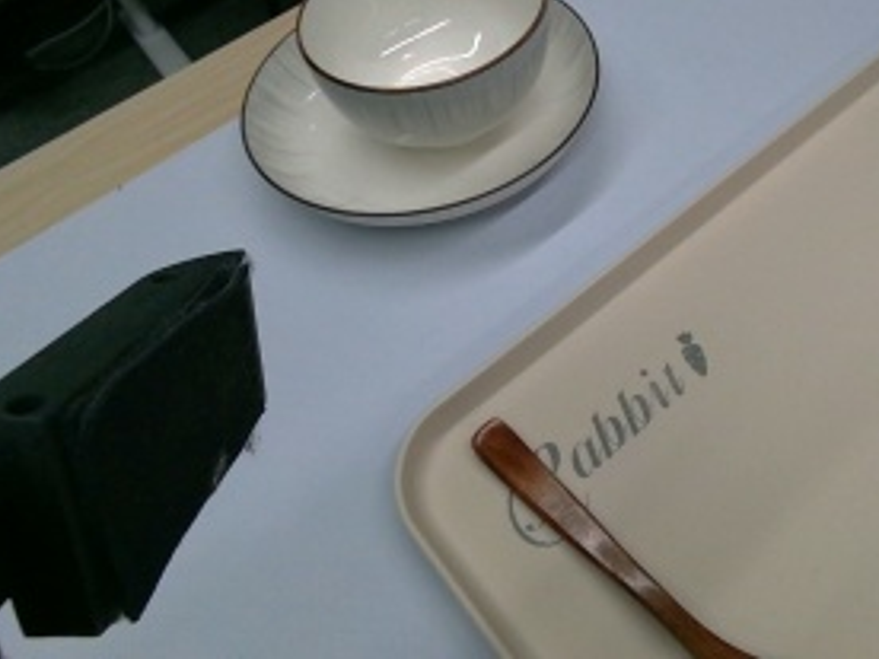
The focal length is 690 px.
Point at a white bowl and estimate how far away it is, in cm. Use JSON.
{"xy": [418, 23], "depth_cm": 34.8}
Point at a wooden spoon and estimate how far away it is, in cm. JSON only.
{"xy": [504, 453], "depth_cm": 25.5}
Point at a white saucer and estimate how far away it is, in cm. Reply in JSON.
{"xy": [383, 186], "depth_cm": 33.8}
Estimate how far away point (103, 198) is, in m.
0.363
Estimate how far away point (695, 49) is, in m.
0.380
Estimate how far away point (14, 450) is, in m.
0.056
